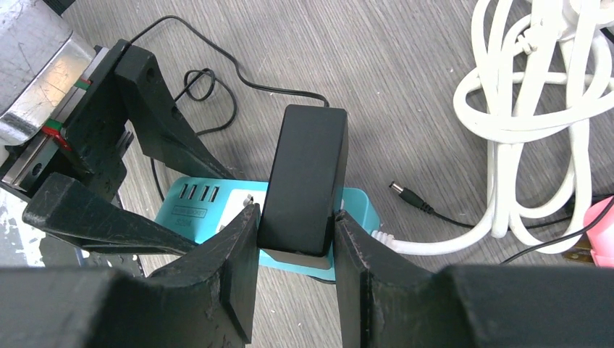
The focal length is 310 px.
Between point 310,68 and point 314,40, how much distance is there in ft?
0.075

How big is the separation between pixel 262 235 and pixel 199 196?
0.383 feet

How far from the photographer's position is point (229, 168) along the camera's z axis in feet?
0.870

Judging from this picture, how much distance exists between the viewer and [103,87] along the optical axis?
0.503 feet

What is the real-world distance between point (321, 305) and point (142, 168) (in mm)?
201

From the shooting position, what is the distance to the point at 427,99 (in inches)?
8.95

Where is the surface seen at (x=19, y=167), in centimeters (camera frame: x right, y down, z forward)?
(-12.0, -0.5, 13.1)

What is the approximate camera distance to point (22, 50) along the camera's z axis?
0.291 ft

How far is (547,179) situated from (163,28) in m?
0.333

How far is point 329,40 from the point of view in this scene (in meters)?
0.247

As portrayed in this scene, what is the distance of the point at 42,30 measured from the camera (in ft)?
0.301

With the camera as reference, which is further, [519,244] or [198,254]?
[519,244]

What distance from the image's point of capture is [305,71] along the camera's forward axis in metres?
0.252

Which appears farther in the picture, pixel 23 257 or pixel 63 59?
pixel 23 257

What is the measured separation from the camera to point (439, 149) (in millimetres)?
224

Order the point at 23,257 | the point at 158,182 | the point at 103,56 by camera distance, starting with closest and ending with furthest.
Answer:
the point at 103,56 < the point at 158,182 < the point at 23,257

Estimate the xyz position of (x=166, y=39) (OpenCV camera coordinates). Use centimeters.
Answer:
(-12.6, -12.7, 28.6)
